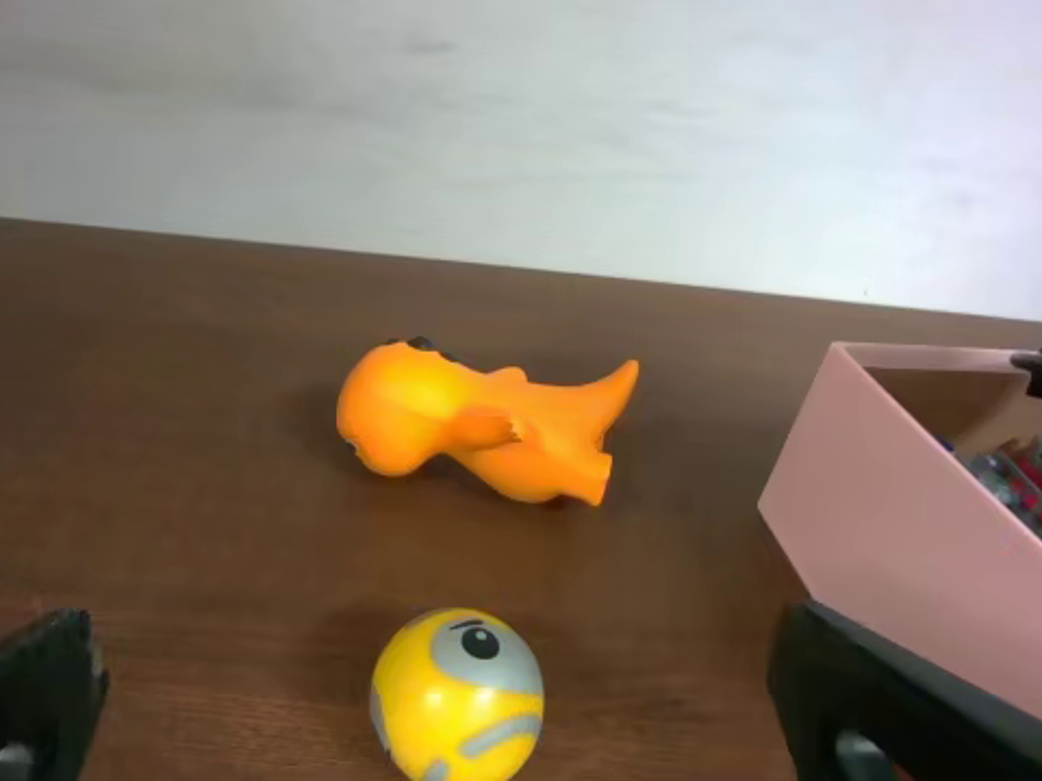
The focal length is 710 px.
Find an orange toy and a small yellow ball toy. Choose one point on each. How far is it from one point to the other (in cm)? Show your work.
Orange toy: at (519, 430), depth ≈ 32.4 cm
Small yellow ball toy: at (456, 675), depth ≈ 21.3 cm
Offset in the image plane ≈ 7.5 cm
Depth offset = 32.4 − 21.3 = 11.1 cm
Distance = √(offset in the image plane² + depth offset²) = √(7.5² + 11.1²) = 13.4 cm
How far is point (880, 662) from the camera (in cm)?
7.4
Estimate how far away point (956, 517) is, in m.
0.252
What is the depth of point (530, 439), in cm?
32.7
